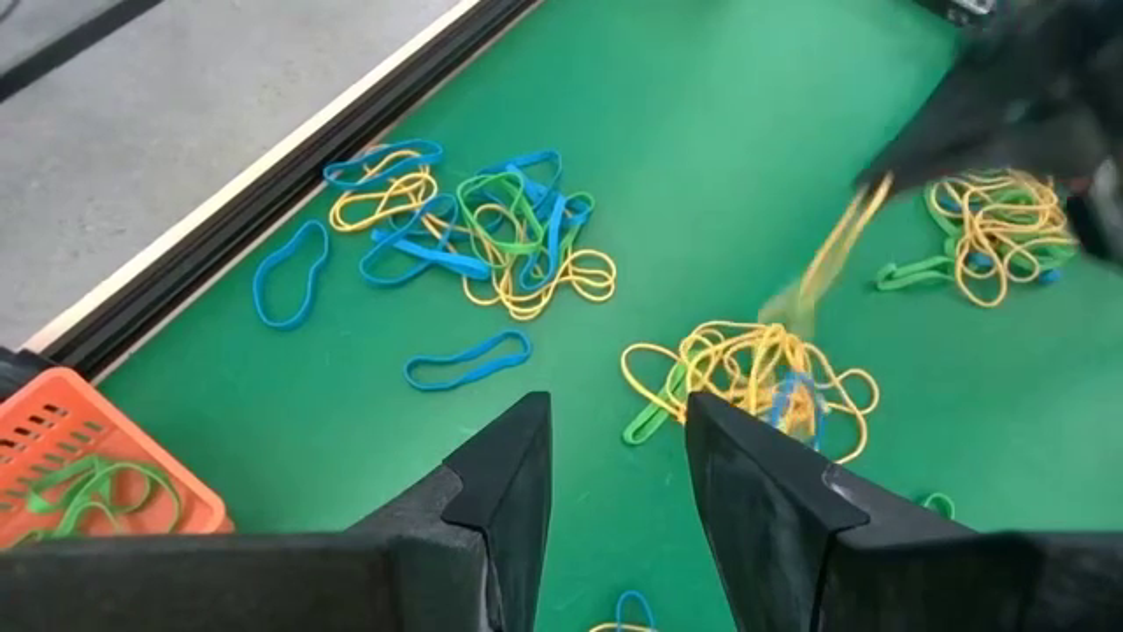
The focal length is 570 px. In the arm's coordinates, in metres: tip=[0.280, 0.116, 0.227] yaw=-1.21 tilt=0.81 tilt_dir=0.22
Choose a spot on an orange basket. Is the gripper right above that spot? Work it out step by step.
Orange basket: at (64, 423)
Spot straight below the gripper: (527, 534)
Error right in the image ≈ -0.232 m
Error up in the image ≈ 0.044 m
Image right, in the arm's axes = (cos(yaw), sin(yaw)) = (cos(-1.21), sin(-1.21)) = (0.353, -0.936)
Image up, in the arm's axes = (-sin(yaw), cos(yaw)) = (0.936, 0.353)
Move = error right * image right + error up * image up = -0.232 * (0.353, -0.936) + 0.044 * (0.936, 0.353) = (-0.041, 0.233) m
New position = tip + move = (0.280, 0.116) + (-0.041, 0.233) = (0.239, 0.349) m
Length of the move = sqrt((-0.041)^2 + 0.233^2) = 0.237 m
Lined up (within 0.02 m)? 0.237 >= 0.02, so no
